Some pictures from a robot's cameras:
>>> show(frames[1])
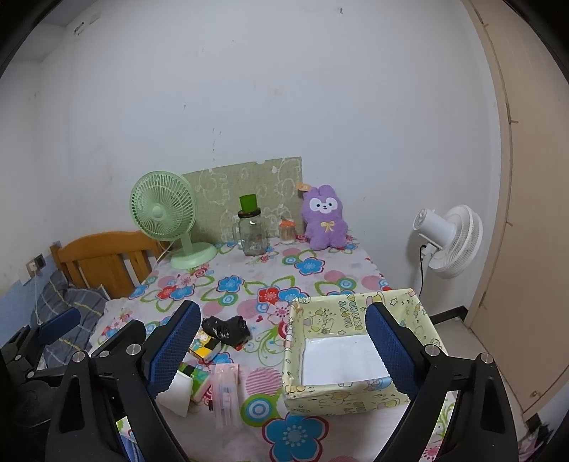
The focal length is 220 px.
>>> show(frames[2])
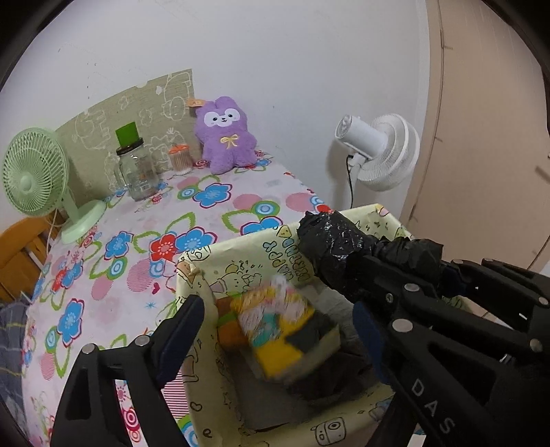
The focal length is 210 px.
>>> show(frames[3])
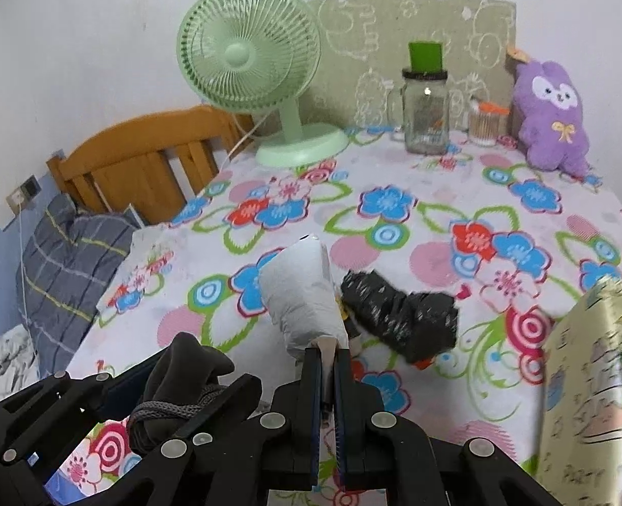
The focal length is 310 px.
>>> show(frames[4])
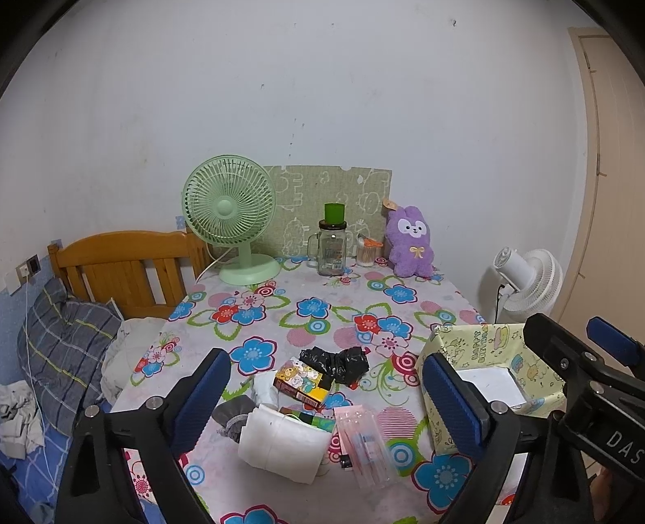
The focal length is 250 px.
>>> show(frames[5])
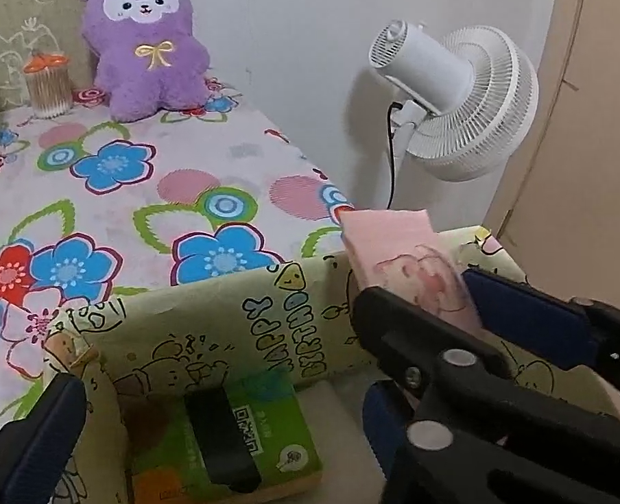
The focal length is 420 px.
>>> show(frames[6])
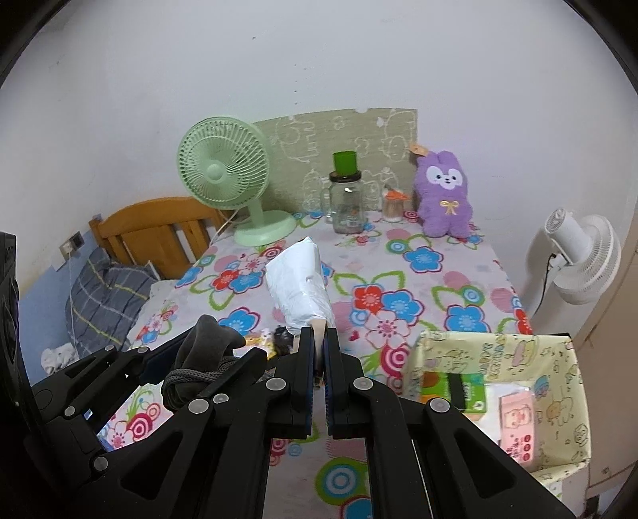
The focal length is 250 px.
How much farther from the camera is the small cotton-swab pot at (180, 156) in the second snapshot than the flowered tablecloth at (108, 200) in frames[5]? 145 mm
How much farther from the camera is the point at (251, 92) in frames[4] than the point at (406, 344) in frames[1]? 520 mm
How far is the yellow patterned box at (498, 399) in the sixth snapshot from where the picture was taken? 206 mm
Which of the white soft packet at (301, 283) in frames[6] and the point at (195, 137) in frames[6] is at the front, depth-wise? the white soft packet at (301, 283) in frames[6]
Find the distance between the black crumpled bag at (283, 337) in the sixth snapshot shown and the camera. 317 mm
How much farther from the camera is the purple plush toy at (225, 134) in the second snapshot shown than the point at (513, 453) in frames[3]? 297 mm
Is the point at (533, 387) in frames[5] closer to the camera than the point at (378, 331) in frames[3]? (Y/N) Y
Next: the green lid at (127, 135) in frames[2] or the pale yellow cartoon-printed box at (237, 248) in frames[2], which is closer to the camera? the pale yellow cartoon-printed box
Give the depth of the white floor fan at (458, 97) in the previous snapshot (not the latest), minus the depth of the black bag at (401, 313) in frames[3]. 391 mm
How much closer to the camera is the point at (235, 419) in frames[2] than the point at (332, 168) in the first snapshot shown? 617 mm
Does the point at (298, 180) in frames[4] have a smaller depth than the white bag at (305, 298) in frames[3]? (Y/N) N
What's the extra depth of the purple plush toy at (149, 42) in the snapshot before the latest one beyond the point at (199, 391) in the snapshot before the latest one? 233 mm
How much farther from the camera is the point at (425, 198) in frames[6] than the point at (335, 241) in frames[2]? 381 mm
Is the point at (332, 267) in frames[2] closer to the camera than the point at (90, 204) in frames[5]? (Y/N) Y
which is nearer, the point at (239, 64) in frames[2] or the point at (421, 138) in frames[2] the point at (239, 64) in frames[2]
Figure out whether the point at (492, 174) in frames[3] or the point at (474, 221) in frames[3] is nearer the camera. the point at (474, 221) in frames[3]
